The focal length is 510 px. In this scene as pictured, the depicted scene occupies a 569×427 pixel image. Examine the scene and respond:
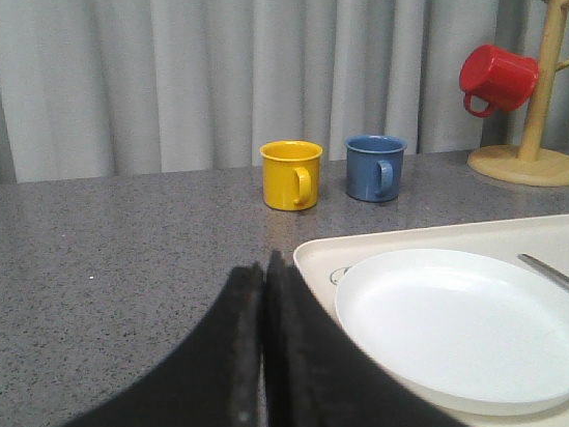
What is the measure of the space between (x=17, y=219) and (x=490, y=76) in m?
0.62

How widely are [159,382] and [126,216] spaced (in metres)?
0.57

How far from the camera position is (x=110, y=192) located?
2.243 ft

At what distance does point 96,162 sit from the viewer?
0.72 m

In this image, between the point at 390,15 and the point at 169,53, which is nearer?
the point at 169,53

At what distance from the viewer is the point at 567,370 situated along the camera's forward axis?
1.186 feet

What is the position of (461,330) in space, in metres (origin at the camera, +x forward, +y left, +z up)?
(0.408, -0.137, -0.090)

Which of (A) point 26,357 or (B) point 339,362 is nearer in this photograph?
(B) point 339,362

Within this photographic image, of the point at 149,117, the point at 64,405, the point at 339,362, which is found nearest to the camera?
the point at 339,362

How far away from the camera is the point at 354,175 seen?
0.65 metres

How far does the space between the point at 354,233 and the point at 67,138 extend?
16.73 inches

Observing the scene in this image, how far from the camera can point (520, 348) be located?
38.7cm

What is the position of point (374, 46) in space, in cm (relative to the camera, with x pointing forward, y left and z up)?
(76.0, -13.6, 25.2)

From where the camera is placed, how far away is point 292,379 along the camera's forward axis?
7.4 centimetres

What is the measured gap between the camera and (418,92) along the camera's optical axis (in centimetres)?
79.2

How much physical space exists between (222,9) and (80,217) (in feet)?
1.12

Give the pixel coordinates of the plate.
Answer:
[463,325]

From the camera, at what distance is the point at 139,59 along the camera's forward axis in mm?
698
